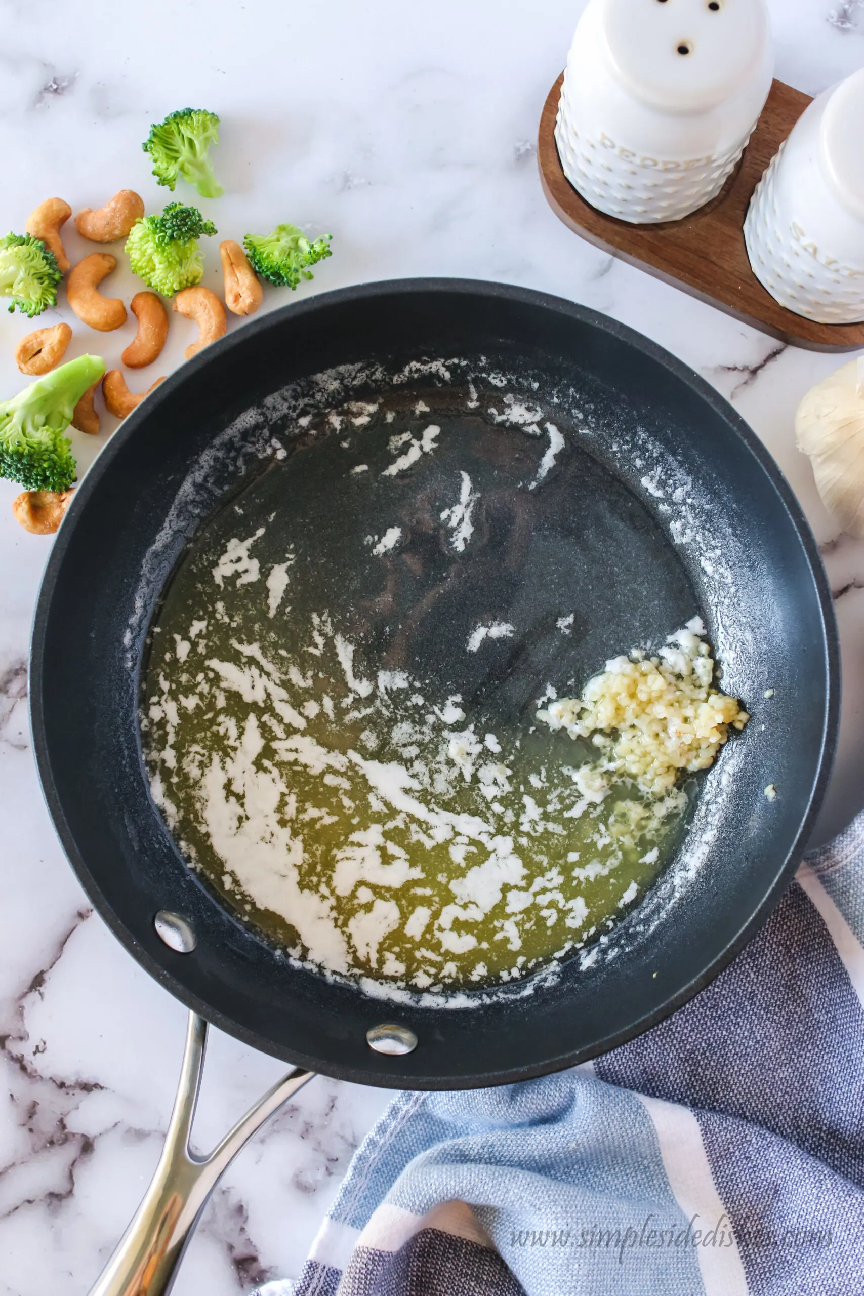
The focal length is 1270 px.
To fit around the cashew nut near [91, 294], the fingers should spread 2 cm.
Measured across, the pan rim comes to 27 cm.
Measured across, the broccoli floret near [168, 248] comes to 3 cm.
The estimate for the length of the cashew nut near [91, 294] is 3 cm.
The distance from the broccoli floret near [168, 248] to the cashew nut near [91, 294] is 4 cm.
